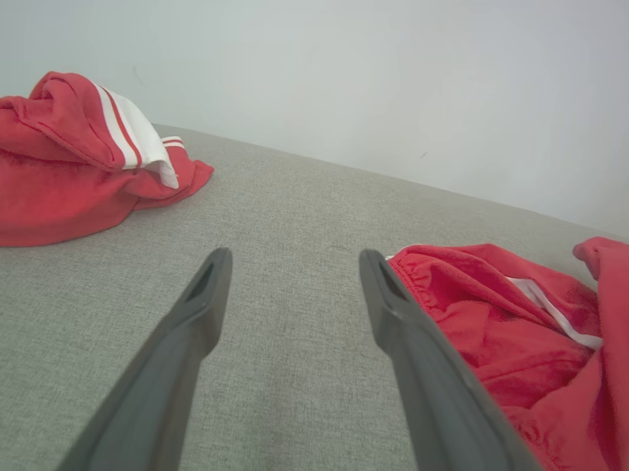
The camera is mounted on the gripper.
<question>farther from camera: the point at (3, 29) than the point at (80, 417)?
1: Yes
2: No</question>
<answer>1</answer>
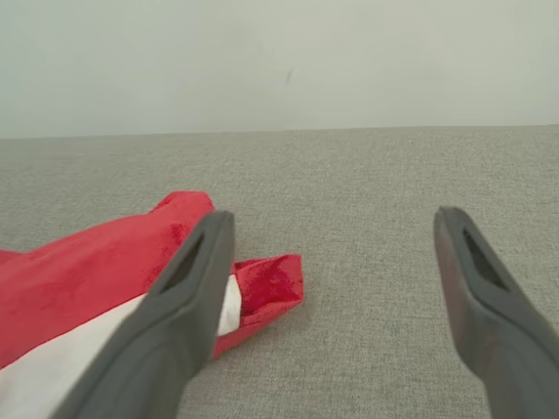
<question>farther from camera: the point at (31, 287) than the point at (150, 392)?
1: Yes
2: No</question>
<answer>1</answer>
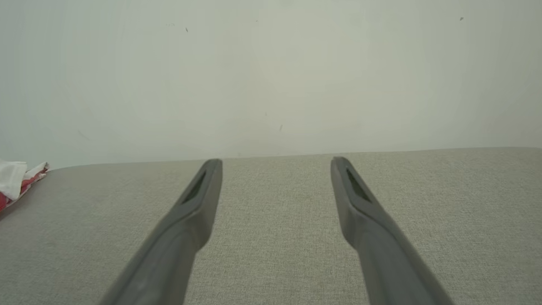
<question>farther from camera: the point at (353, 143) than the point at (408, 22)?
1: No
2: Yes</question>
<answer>2</answer>
